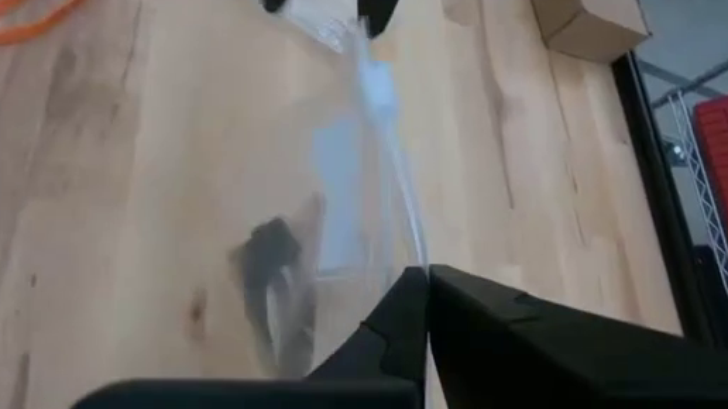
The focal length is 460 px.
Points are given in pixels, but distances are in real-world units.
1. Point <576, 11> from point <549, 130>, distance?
~118 millimetres.
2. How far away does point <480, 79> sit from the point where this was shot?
~396 millimetres.
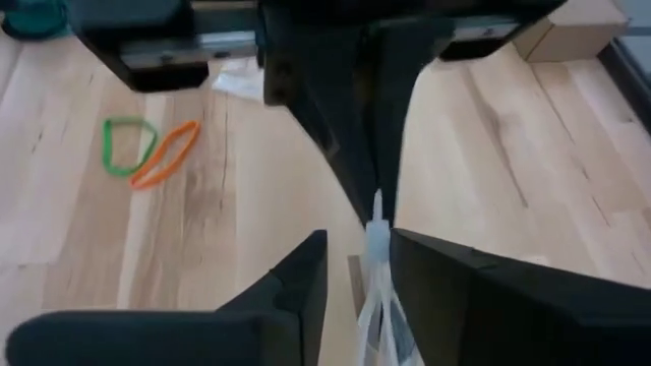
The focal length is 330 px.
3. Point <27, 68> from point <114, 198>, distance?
~187 millimetres.
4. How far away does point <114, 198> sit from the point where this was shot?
~280 millimetres.
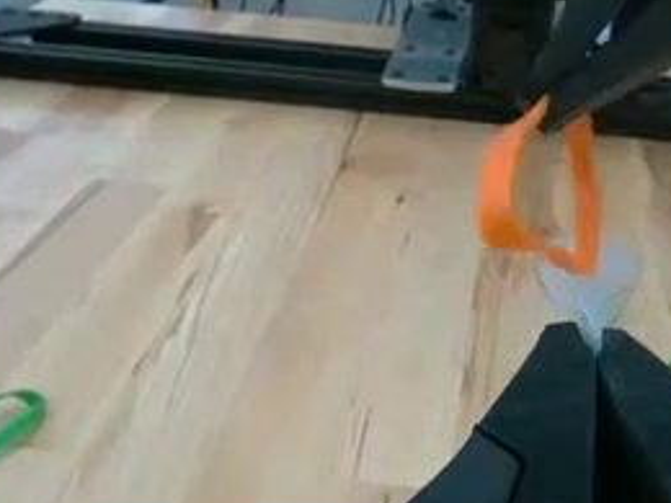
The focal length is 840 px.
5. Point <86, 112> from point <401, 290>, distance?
~280 millimetres.
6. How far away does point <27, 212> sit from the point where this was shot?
~476 millimetres.
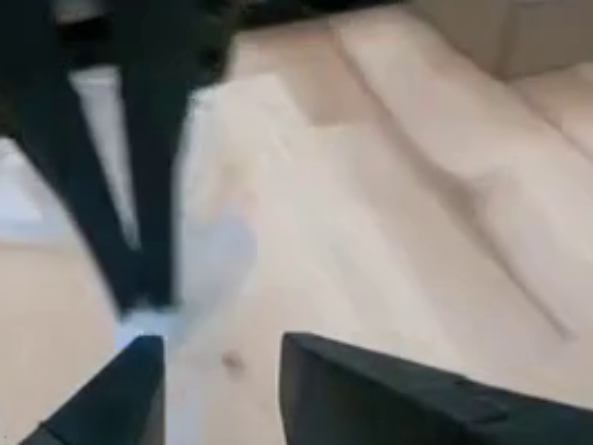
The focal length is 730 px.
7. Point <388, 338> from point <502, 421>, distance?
~262 millimetres.
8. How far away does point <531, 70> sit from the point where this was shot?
~482 millimetres.
